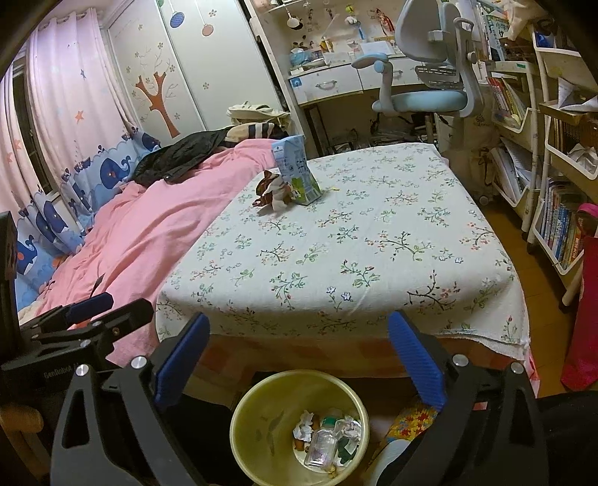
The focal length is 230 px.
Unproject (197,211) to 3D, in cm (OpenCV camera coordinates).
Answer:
(-24.3, -9.7, 51.1)

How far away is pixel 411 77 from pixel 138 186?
1.785m

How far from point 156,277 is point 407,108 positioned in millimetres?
902

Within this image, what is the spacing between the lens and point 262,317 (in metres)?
0.265

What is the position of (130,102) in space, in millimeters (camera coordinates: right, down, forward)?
(-1414, -1258, 1232)

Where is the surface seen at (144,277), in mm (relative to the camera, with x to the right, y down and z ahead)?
(-280, 47, 348)

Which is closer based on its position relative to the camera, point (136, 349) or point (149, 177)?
point (136, 349)

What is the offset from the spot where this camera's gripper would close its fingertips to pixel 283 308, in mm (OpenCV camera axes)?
(-18, 26, 119)

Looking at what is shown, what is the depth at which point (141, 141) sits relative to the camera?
4.292 ft

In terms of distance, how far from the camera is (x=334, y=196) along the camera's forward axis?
1.340 ft

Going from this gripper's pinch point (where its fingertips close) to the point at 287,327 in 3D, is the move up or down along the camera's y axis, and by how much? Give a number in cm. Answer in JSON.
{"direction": "down", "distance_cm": 5.2}

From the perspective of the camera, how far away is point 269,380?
34.2 cm

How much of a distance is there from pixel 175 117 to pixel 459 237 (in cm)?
186.1

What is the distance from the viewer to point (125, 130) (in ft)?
3.809

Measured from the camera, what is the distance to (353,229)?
12.08 inches

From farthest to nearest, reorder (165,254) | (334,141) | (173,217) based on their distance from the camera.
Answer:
1. (334,141)
2. (173,217)
3. (165,254)

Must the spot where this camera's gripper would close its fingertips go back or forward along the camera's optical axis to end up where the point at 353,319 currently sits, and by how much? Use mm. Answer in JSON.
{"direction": "forward", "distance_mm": 94}

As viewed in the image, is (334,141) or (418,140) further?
(334,141)

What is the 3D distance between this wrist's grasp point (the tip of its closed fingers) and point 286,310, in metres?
0.122

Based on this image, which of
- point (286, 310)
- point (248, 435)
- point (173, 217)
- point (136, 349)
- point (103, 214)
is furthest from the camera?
point (103, 214)

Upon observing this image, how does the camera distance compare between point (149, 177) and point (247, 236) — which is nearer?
point (247, 236)

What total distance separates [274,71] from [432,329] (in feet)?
4.741

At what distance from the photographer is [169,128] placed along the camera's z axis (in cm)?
139.9

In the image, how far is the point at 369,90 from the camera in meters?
1.071

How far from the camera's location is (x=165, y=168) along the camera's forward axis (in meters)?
1.039

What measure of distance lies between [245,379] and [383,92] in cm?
98.4

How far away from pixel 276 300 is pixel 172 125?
178.9cm
